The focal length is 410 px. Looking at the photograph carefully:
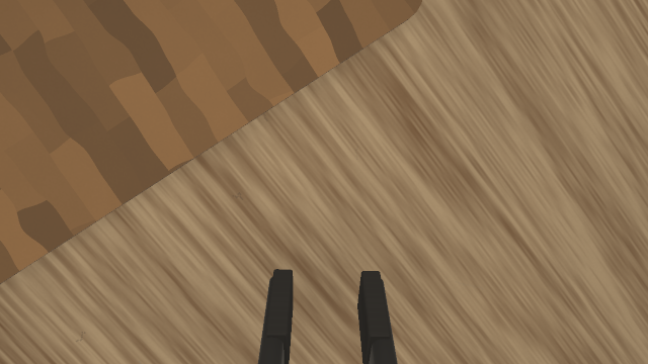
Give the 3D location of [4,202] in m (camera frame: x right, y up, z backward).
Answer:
(-0.109, -0.007, -0.139)

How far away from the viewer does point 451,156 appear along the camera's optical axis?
15.6cm

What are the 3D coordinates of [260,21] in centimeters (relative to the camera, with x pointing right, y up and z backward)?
(-2.2, 5.6, -14.2)

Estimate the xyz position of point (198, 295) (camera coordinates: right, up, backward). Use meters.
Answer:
(-0.046, -0.042, -0.151)

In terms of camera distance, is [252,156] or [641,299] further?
[641,299]

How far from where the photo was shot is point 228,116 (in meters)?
0.144

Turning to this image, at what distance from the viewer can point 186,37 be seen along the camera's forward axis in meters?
0.140

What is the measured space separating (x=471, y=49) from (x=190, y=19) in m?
0.102

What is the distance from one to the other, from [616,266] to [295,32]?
0.520 ft

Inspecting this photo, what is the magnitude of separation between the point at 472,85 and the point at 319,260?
8.8 cm

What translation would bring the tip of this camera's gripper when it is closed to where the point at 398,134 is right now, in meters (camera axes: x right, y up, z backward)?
(0.027, 0.054, -0.014)

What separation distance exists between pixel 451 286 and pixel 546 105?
0.080 meters

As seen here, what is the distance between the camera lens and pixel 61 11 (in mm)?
136

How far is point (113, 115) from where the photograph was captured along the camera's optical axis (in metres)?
0.140

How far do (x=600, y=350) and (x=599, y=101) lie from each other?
0.336ft

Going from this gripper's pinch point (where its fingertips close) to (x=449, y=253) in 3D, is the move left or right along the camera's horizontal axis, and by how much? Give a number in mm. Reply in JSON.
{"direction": "right", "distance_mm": 48}

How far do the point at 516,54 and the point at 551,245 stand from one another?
0.077 meters

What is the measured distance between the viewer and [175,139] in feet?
0.469

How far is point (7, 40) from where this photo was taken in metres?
0.135

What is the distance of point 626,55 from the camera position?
0.522ft

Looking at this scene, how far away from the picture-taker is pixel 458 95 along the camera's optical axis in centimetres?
15.4

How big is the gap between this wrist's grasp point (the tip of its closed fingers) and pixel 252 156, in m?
0.054
